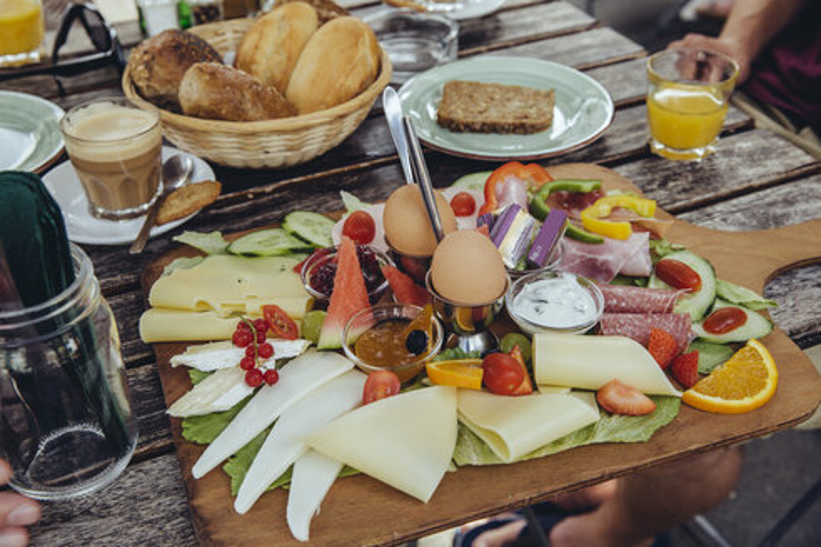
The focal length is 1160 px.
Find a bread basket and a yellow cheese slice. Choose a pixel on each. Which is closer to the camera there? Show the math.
Bread basket: at (266, 132), depth: about 96.7 cm
Yellow cheese slice: at (202, 322), depth: about 86.9 cm
Compare the depths: 86.9 < 96.7
Closer to the camera: yellow cheese slice
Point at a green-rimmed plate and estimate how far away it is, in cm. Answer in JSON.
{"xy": [518, 70], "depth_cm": 117.9}
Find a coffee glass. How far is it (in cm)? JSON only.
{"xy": [115, 155], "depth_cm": 93.9}
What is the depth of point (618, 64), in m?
1.24
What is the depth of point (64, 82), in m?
1.20
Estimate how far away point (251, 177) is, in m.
1.05
